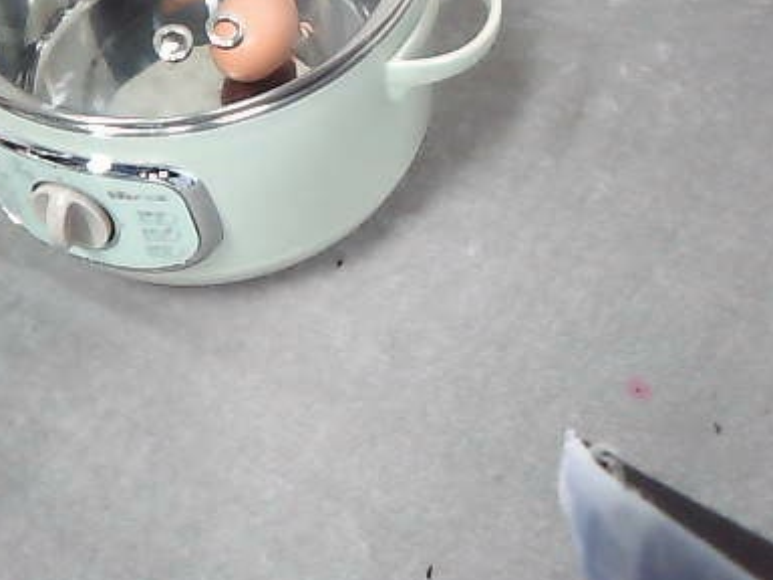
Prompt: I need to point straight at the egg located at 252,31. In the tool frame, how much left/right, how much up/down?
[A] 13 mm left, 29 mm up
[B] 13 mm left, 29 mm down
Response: A

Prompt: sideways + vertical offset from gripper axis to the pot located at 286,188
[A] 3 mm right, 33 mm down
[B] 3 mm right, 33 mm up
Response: A

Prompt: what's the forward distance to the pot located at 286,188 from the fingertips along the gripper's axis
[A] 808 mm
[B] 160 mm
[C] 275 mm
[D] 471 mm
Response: C

